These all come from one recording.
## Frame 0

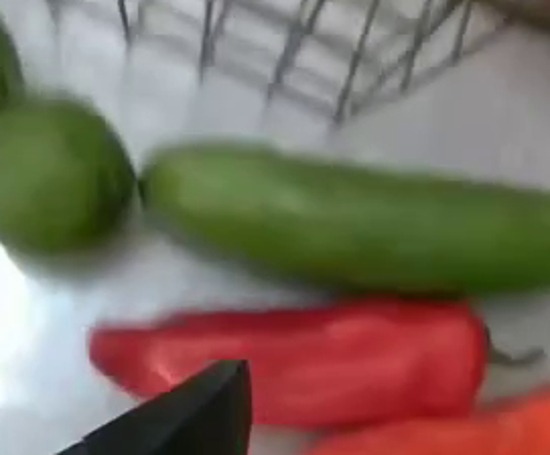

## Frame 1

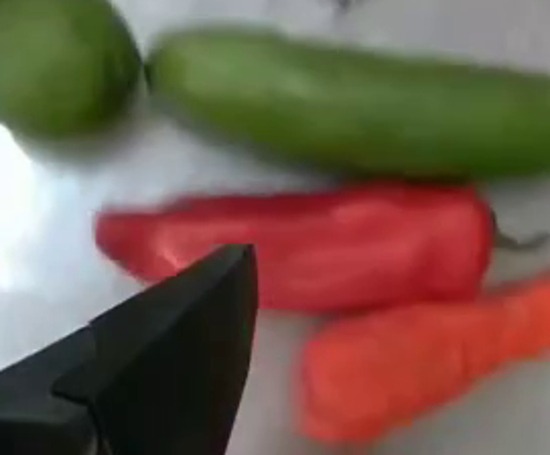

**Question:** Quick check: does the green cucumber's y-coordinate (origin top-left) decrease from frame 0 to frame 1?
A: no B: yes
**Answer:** B

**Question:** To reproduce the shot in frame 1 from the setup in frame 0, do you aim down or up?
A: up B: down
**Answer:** B

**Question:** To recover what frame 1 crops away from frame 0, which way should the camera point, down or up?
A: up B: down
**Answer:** A

